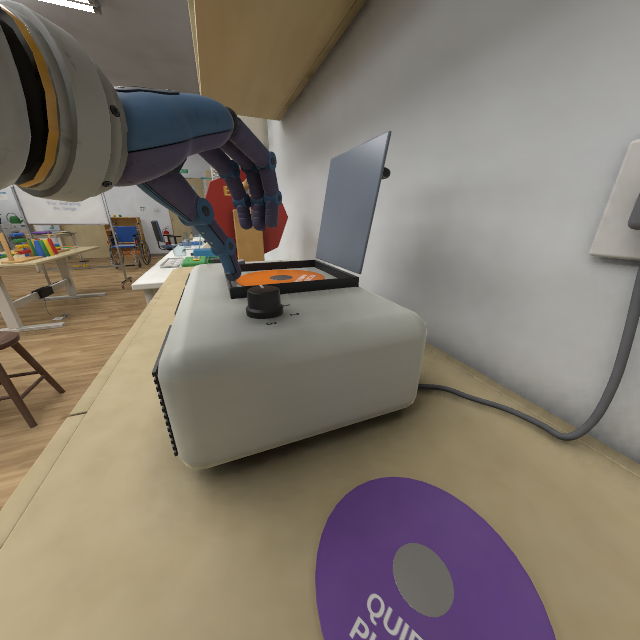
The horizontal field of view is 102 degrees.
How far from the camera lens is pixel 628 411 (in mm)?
217

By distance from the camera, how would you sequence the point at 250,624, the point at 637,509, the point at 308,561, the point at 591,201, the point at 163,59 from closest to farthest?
the point at 250,624, the point at 308,561, the point at 637,509, the point at 591,201, the point at 163,59

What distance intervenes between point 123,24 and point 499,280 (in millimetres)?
3815

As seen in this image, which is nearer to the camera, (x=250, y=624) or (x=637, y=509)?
(x=250, y=624)

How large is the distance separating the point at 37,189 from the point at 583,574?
338 millimetres

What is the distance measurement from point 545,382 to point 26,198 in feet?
18.052

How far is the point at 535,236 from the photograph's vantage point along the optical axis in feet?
0.863

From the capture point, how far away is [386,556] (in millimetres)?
153

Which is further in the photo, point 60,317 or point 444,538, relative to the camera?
point 60,317

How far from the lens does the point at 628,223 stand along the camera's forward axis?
7.19 inches

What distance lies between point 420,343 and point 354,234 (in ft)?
0.546

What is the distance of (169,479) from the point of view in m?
0.199

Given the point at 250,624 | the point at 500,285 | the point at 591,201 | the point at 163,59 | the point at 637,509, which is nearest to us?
the point at 250,624

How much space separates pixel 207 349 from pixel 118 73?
476.9 centimetres

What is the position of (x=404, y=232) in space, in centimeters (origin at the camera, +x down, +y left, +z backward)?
(-15.0, -14.5, -44.1)

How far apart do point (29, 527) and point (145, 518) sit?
72 mm

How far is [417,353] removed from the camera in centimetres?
22.7

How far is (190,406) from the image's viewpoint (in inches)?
6.53

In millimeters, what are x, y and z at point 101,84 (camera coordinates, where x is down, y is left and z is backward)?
(-93, 86, -102)

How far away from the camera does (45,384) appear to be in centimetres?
170.6

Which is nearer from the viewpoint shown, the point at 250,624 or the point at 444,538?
the point at 250,624

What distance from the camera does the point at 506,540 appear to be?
16.2cm

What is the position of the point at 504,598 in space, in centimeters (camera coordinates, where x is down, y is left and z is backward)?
(14.7, -9.7, -13.6)
